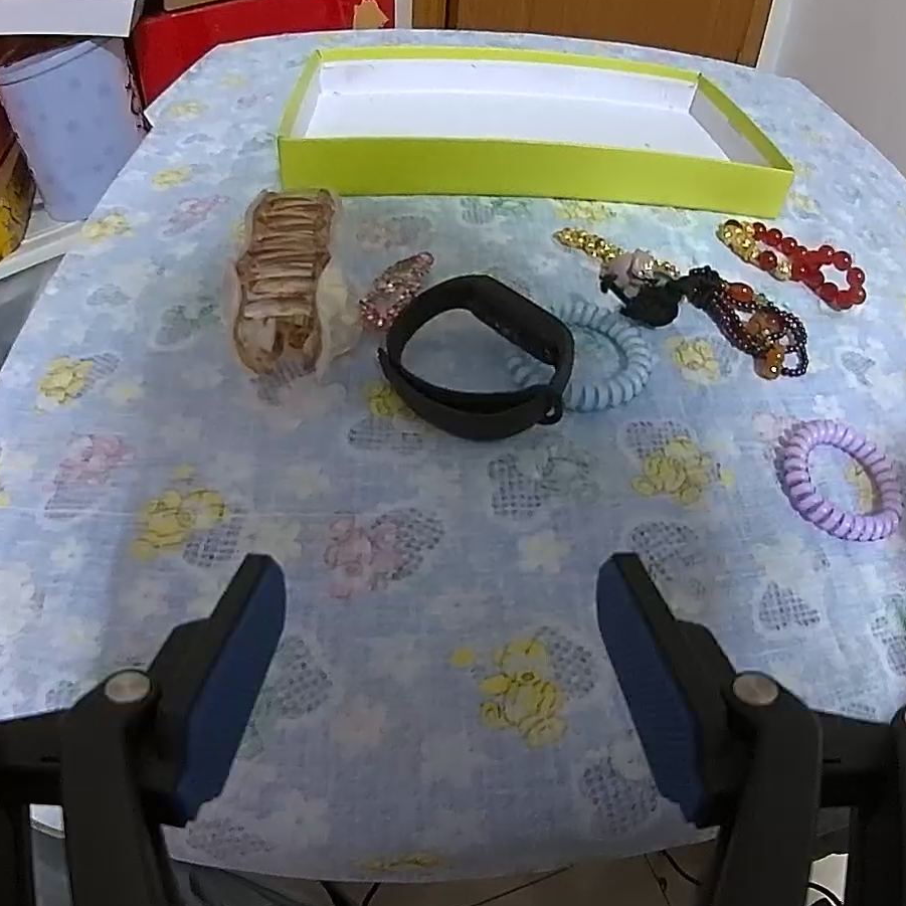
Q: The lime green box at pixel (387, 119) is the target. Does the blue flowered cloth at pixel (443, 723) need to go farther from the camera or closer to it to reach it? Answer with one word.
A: farther
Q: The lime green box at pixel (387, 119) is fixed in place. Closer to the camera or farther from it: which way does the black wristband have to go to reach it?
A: farther
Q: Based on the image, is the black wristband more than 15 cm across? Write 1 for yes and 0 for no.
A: 0
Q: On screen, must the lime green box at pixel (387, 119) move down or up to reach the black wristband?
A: down
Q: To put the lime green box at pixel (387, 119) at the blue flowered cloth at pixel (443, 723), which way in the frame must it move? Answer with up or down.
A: down
